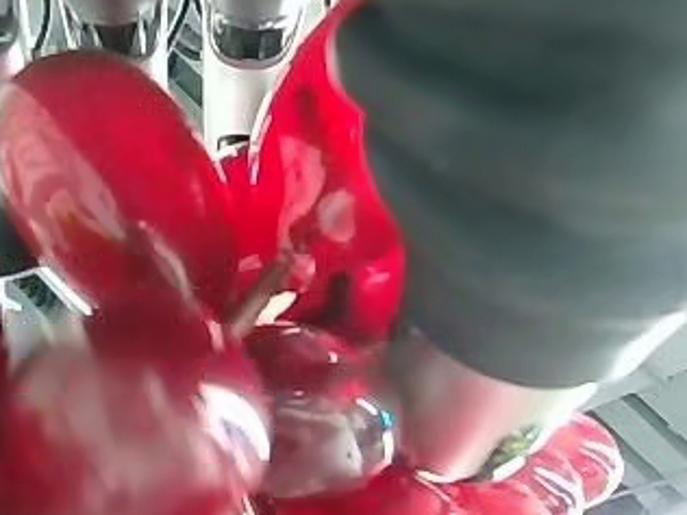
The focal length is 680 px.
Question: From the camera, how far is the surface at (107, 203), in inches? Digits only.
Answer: 4.2

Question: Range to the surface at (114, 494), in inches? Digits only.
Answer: 2.4

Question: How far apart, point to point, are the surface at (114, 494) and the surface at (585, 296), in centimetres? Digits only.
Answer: 6.0

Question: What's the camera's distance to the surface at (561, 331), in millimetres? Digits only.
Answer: 93

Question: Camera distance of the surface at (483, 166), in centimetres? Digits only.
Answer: 8.5

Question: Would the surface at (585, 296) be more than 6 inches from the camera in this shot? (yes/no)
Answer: No

